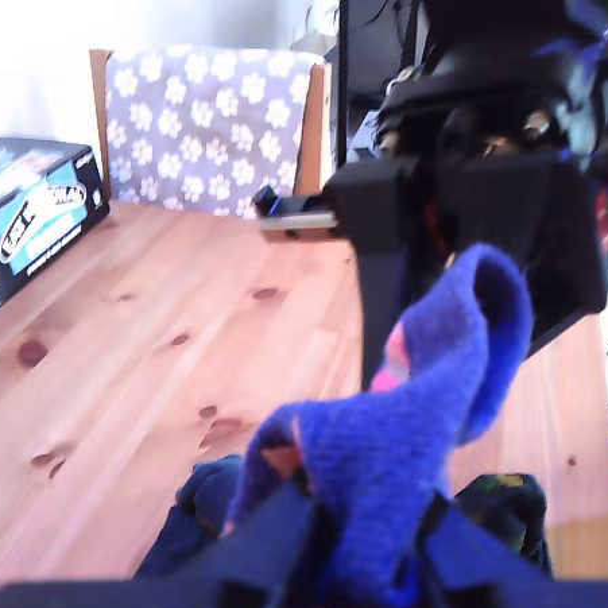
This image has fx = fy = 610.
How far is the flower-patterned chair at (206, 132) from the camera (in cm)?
85.1
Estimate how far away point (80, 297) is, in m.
0.65
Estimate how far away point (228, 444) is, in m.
0.49
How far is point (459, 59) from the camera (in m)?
0.20
